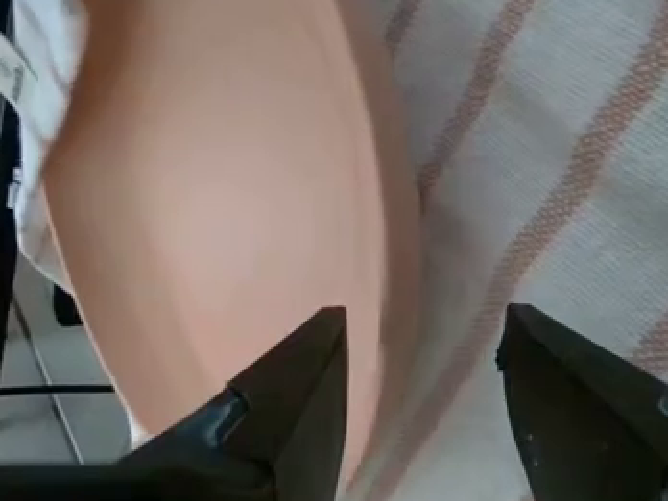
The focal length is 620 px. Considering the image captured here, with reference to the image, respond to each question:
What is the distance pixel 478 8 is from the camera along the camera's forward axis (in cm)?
13.5

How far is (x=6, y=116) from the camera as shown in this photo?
1.344 feet

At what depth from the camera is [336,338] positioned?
0.282ft

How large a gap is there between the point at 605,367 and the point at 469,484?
8.0cm

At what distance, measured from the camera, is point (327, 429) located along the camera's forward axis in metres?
0.078

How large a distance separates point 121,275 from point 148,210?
29mm

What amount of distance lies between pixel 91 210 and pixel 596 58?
20.5 cm

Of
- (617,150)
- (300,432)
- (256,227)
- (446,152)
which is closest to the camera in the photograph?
(300,432)

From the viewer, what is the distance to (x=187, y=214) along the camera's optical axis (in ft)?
0.751

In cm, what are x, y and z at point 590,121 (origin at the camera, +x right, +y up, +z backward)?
(5.0, 2.5, -11.6)

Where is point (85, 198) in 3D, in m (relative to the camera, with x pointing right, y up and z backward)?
(-0.099, 0.021, -0.256)

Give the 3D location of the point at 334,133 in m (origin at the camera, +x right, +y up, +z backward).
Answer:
(0.001, 0.030, -0.160)

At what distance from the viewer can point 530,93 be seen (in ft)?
0.414

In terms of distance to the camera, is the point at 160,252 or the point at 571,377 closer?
the point at 571,377

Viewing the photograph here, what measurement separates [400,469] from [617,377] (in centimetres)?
9.9

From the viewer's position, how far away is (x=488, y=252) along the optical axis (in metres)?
0.136

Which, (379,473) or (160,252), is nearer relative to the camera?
(379,473)

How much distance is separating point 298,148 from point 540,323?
0.333ft

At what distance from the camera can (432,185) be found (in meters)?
0.148

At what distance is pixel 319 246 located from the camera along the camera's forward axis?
6.73 inches

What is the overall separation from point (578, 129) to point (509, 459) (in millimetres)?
72

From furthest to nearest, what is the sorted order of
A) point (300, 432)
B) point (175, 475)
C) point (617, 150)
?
1. point (617, 150)
2. point (300, 432)
3. point (175, 475)

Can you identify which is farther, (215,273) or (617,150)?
(215,273)
